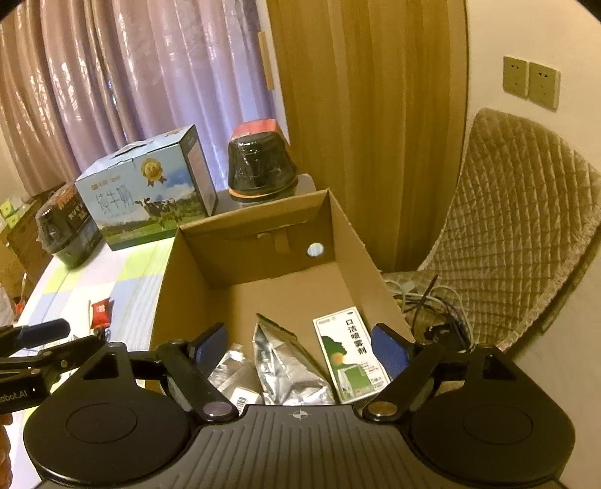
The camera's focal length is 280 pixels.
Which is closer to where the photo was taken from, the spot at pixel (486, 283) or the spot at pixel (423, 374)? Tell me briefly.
The spot at pixel (423, 374), by the look of it.

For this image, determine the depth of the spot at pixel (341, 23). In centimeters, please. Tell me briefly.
Somewhere near 44.6 cm.

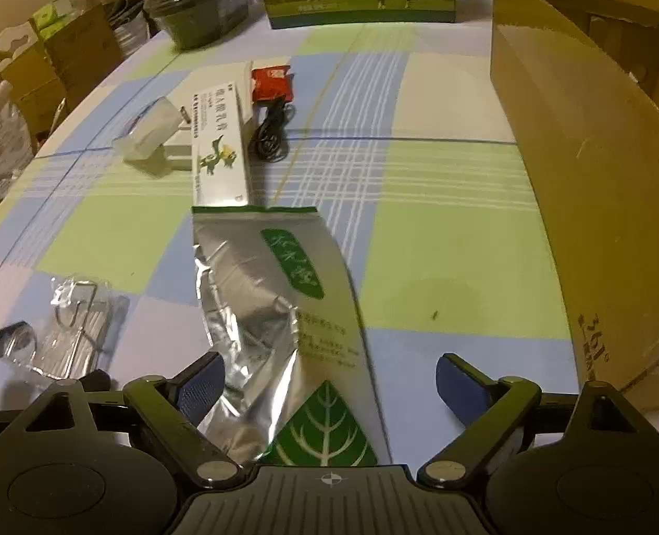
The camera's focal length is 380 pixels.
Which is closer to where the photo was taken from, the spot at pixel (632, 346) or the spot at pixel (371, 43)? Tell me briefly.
The spot at pixel (632, 346), by the look of it.

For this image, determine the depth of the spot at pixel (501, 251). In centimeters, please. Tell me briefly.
Somewhere near 22.3 cm.

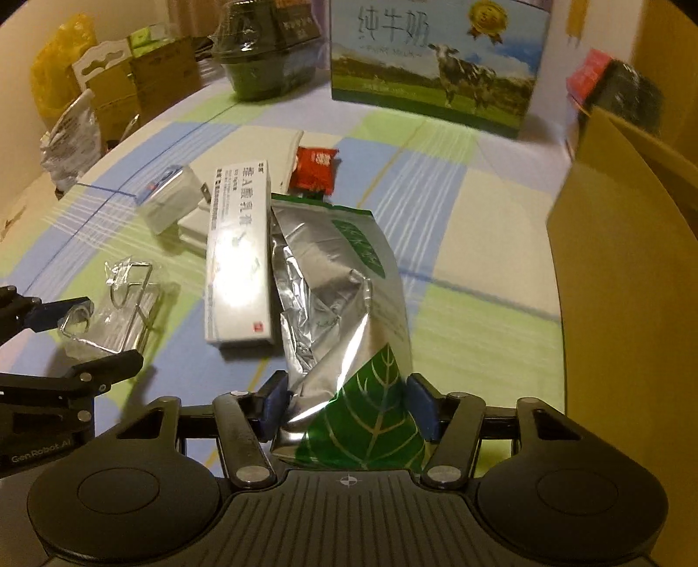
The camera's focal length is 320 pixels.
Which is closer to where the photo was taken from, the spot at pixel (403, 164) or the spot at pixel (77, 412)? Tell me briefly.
The spot at pixel (77, 412), by the look of it.

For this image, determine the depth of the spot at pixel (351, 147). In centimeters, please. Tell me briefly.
Somewhere near 33.0 cm.

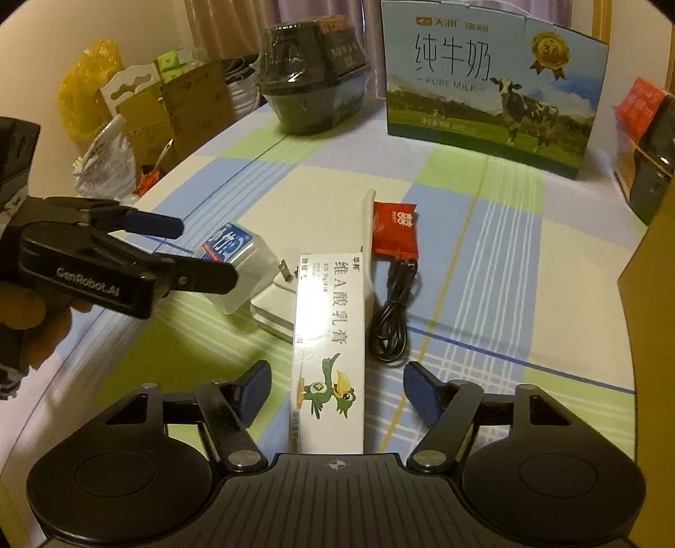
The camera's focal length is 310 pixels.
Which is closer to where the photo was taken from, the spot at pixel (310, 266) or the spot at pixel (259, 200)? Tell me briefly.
The spot at pixel (310, 266), by the look of it.

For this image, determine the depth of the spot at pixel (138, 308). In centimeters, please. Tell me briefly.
Somewhere near 12.1 cm.

